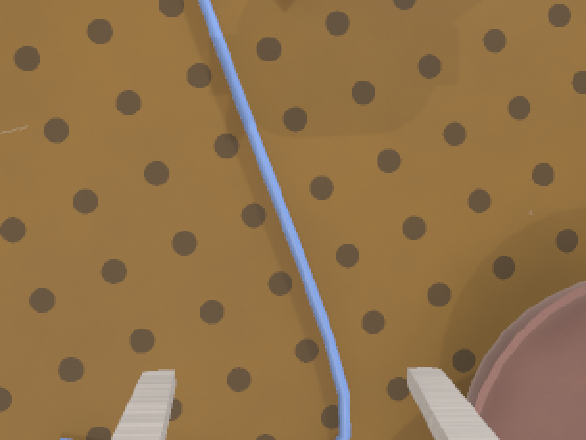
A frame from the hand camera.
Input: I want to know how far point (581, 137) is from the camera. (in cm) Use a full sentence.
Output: From the lens, point (581, 137) is about 28.4 centimetres away.
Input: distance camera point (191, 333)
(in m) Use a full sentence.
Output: Relative to the camera, point (191, 333) sits at a depth of 0.263 metres.
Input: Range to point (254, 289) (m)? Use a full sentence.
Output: From the lens, point (254, 289) is about 0.266 metres away.
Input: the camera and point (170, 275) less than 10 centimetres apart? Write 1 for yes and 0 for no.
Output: 0
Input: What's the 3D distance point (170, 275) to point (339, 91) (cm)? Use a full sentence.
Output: The real-world distance between point (170, 275) and point (339, 91) is approximately 10.4 centimetres.
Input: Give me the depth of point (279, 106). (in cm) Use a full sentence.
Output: The range from the camera to point (279, 106) is 25.8 centimetres.
